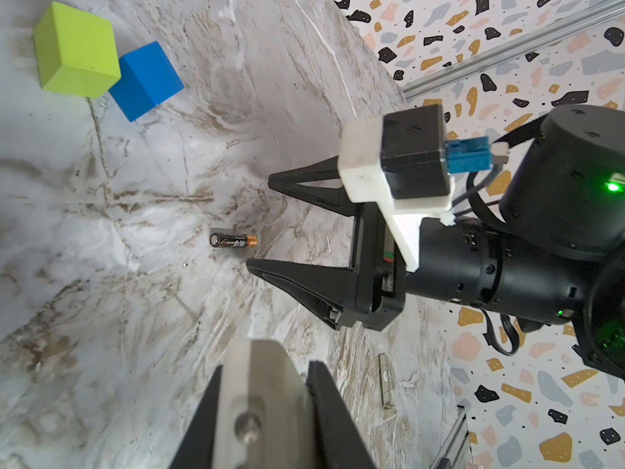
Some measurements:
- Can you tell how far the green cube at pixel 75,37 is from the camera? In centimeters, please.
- Around 16.1 centimeters.
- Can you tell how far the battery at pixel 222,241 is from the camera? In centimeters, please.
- Around 24.3 centimeters.
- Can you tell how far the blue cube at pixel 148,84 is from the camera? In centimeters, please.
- Around 19.0 centimeters.
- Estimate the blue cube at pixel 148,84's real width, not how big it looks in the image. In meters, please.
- Around 0.040 meters.
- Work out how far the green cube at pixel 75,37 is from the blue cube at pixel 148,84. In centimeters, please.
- Around 4.1 centimeters.
